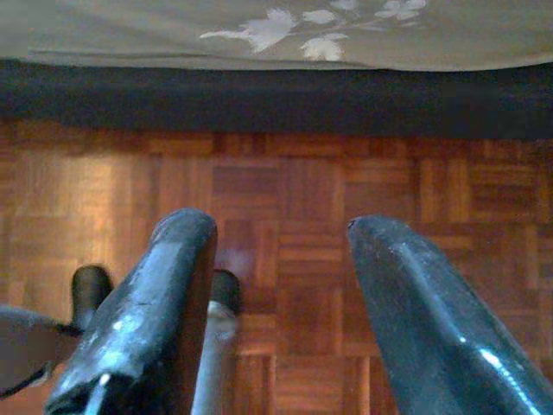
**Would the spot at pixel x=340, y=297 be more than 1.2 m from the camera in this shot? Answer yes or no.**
no

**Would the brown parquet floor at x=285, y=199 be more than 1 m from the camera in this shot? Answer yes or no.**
no

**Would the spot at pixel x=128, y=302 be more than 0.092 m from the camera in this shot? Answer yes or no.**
no

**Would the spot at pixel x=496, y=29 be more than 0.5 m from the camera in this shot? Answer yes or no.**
no

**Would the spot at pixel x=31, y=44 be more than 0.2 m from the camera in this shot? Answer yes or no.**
yes

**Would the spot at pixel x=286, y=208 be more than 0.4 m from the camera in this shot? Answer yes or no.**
yes

